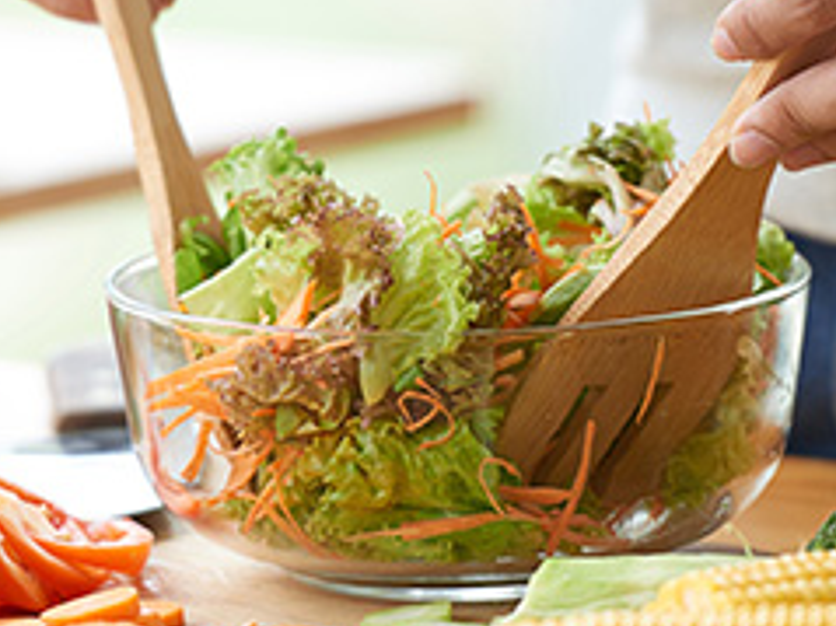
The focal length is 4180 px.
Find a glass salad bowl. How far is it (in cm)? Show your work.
Pixel: (424, 438)
Edge pixels: (138, 431), (781, 445)
Span in the image = sqrt((781 - 138)^2 + (445 - 431)^2) = 643 px
Physical span ≈ 19.8 cm
Depth = focal length * physical span / span in the image = 4180 * 19.8 / 643 = 128.7 cm
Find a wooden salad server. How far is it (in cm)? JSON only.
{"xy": [711, 197], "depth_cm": 127.7}
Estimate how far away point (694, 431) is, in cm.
130.7
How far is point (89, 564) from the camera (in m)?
1.328
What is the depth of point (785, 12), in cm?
123.7
